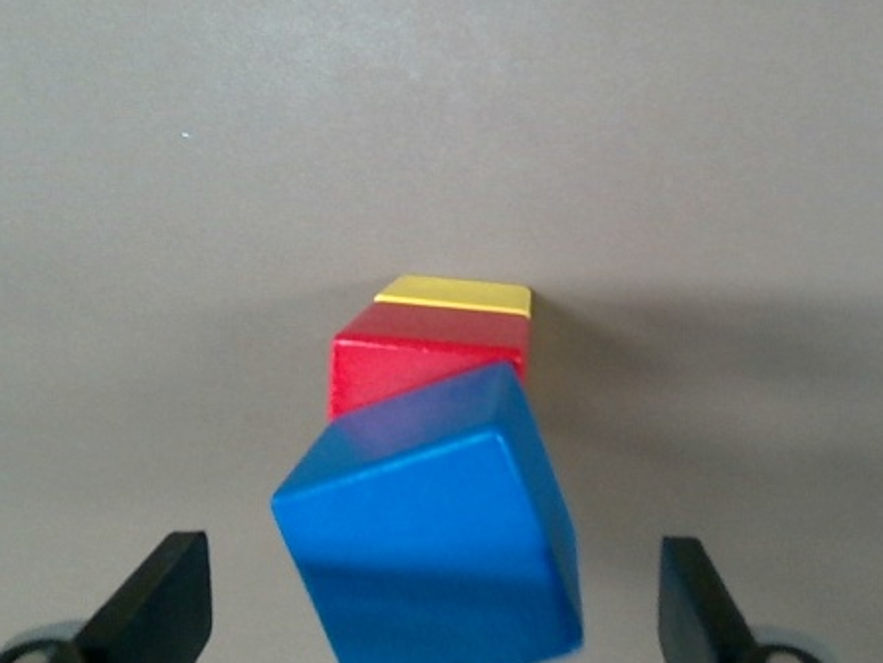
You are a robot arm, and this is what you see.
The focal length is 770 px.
Question: Work out how far left or right the blue block near (424, 523) is from the claw.
Answer: 0.3cm to the left

Question: Moving forward 5.7cm along where it's aimed, does the hand stay short of the red block near (394, 349)?
Answer: no

Question: Give the lateral move that would center the gripper on the red block near (394, 349).
Answer: 1.3cm to the left

Question: My camera shows the blue block near (424, 523); should I move up or down in this frame to point straight at it?
Answer: up

Question: Camera distance of the blue block near (424, 523)?
Answer: about 14.7cm

